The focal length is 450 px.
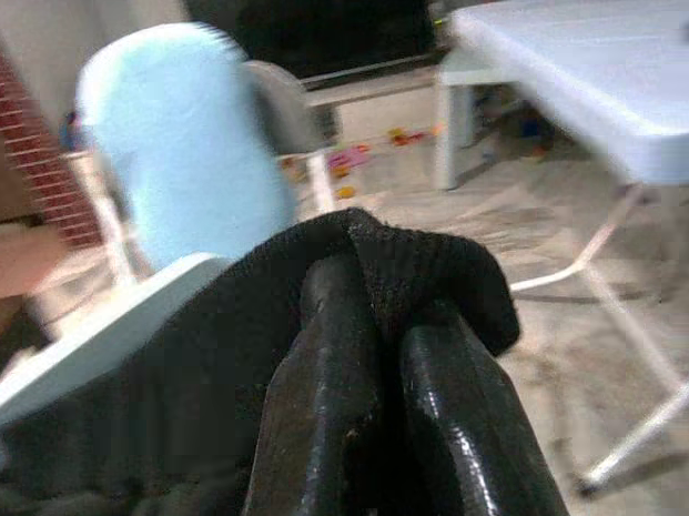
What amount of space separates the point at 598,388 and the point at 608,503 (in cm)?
24.2

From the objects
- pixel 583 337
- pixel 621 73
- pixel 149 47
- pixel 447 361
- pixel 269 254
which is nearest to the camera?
pixel 447 361

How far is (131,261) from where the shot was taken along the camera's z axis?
0.871 m

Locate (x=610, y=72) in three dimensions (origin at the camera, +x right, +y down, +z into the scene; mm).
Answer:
(252, -175, 424)

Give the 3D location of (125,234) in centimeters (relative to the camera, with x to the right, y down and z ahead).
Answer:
(-41.8, -4.4, 86.1)

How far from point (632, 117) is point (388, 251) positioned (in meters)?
0.380

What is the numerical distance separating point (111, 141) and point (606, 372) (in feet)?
3.650

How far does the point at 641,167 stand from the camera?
1.180 ft

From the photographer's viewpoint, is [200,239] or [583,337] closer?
[200,239]

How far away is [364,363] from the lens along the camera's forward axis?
0.203 feet

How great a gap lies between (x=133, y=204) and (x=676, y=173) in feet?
2.511

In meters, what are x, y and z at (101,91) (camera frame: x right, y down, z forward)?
(-0.404, -0.277, 0.746)

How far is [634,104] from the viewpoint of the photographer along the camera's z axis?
0.360 metres

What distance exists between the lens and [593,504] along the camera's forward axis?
81.3cm

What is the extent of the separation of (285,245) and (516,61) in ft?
2.083

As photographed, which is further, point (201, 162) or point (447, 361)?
point (201, 162)

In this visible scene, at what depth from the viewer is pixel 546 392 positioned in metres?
0.995

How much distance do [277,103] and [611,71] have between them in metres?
0.565

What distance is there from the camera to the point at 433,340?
0.065 m

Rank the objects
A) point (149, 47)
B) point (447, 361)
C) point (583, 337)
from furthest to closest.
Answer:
point (583, 337) > point (149, 47) > point (447, 361)

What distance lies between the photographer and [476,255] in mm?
79

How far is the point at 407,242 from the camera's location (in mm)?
74

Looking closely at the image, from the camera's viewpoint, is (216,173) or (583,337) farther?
(583,337)
